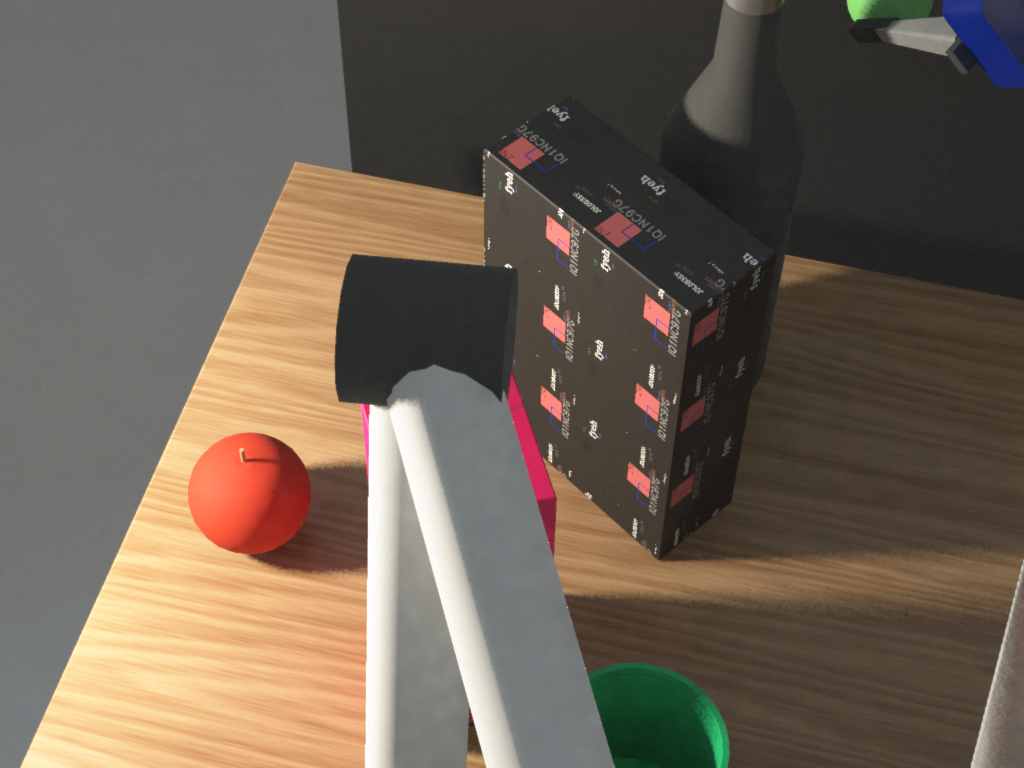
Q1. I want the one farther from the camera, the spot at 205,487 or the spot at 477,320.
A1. The spot at 205,487 sits farther back.

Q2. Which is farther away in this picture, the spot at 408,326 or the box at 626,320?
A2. That would be the box at 626,320.

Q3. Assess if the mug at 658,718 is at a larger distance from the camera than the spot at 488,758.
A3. yes

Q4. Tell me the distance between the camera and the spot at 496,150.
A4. 921 mm, roughly.

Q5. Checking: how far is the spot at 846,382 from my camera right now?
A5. I'd say 1106 mm.

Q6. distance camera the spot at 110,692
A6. 975 mm from the camera.

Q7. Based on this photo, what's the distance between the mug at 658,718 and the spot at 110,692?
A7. Just about 294 mm.

